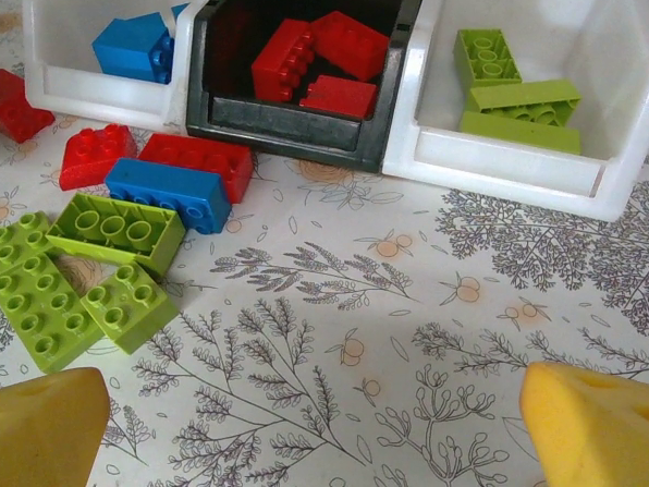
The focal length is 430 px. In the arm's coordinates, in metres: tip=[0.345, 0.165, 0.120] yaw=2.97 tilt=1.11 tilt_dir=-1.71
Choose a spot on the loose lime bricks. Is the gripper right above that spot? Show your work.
Loose lime bricks: pixel (45, 300)
Spot straight below the gripper: (327, 466)
Error right in the picture ≈ -0.142 m
Error up in the picture ≈ 0.075 m
Picture right, in the arm's axes = (cos(yaw), sin(yaw)) = (cos(2.97), sin(2.97)) = (-0.985, 0.171)
Picture up, in the arm's axes = (-sin(yaw), cos(yaw)) = (-0.171, -0.985)
Move = error right * picture right + error up * picture up = -0.142 * (-0.985, 0.171) + 0.075 * (-0.171, -0.985) = (0.127, -0.098) m
Target = tip + move = (0.345, 0.165) + (0.127, -0.098) = (0.472, 0.067) m
Length of the move = sqrt(0.127^2 + (-0.098)^2) = 0.160 m
Lined up (within 0.02 m)? 0.160 >= 0.02, so no
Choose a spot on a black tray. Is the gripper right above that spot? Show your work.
Black tray: pixel (285, 128)
Spot straight below the gripper: (327, 466)
Error right in the picture ≈ -0.017 m
Error up in the picture ≈ 0.166 m
Picture right, in the arm's axes = (cos(yaw), sin(yaw)) = (cos(2.97), sin(2.97)) = (-0.985, 0.171)
Picture up, in the arm's axes = (-sin(yaw), cos(yaw)) = (-0.171, -0.985)
Move = error right * picture right + error up * picture up = -0.017 * (-0.985, 0.171) + 0.166 * (-0.171, -0.985) = (-0.012, -0.166) m
Target = tip + move = (0.345, 0.165) + (-0.012, -0.166) = (0.333, -0.001) m
Length of the move = sqrt((-0.012)^2 + (-0.166)^2) = 0.166 m
Lined up (within 0.02 m)? 0.166 >= 0.02, so no
